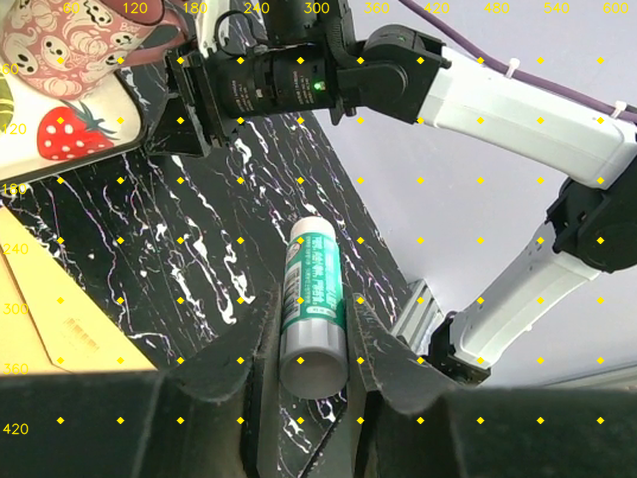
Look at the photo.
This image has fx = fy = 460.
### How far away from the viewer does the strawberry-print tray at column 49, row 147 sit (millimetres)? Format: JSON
{"estimate_mm": 392}

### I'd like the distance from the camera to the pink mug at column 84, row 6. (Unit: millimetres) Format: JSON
{"estimate_mm": 343}

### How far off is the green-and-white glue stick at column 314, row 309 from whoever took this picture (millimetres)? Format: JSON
{"estimate_mm": 131}

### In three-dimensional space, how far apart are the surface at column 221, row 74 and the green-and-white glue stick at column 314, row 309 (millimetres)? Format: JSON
{"estimate_mm": 342}

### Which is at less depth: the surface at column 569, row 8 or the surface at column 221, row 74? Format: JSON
{"estimate": "surface at column 221, row 74"}

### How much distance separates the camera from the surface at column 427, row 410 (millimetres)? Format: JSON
{"estimate_mm": 40}

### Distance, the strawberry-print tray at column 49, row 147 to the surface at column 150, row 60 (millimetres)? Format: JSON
{"estimate_mm": 135}

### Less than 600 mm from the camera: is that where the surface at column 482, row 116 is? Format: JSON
{"estimate": true}

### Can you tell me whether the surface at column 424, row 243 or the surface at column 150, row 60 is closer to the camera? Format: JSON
{"estimate": "surface at column 150, row 60"}

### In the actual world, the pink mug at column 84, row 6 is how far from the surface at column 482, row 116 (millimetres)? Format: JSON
{"estimate_mm": 323}

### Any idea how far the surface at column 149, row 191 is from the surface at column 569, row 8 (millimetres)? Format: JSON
{"estimate_mm": 669}

